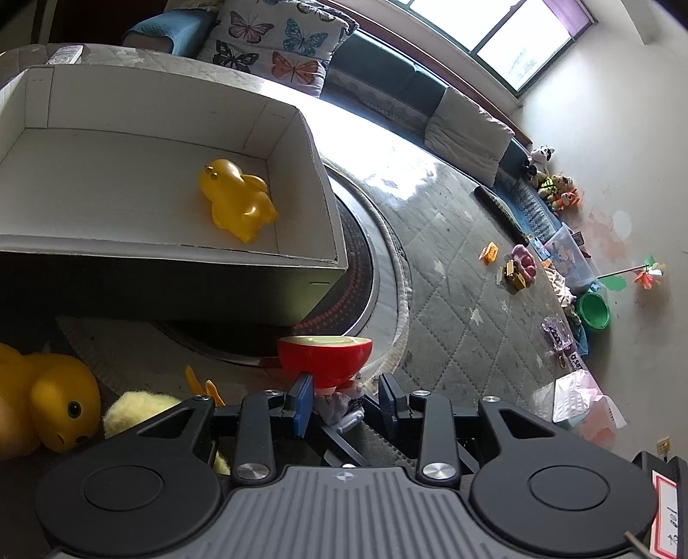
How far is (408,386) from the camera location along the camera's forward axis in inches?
9.49

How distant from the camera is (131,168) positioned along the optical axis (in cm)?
19.9

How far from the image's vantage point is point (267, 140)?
0.270 m

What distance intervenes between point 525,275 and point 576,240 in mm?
1728

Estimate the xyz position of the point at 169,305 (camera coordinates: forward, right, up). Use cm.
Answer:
(15.3, -9.4, -0.1)

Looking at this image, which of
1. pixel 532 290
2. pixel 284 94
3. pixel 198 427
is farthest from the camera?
pixel 532 290

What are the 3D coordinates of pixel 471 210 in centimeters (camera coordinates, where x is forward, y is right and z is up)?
(52.5, 22.3, 16.5)

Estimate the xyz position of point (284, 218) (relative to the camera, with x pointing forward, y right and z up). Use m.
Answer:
(0.237, -0.047, 0.065)

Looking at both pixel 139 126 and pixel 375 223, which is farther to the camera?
pixel 375 223

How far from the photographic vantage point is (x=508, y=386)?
0.316 meters

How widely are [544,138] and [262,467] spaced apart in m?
2.928

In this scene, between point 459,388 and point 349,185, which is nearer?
point 459,388

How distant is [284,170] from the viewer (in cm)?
25.4

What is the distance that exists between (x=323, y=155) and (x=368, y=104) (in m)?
1.559

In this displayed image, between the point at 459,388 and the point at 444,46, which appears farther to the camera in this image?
the point at 444,46

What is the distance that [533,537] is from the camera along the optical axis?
0.120ft

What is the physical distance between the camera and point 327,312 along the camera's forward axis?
0.793ft

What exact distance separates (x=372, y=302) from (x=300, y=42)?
1.442m

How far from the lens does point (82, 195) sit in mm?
165

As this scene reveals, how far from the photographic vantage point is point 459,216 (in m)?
0.478

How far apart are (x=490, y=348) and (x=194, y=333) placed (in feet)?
0.984

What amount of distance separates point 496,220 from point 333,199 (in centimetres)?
50.9

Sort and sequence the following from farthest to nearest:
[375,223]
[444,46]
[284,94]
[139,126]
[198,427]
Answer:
[444,46], [284,94], [375,223], [139,126], [198,427]
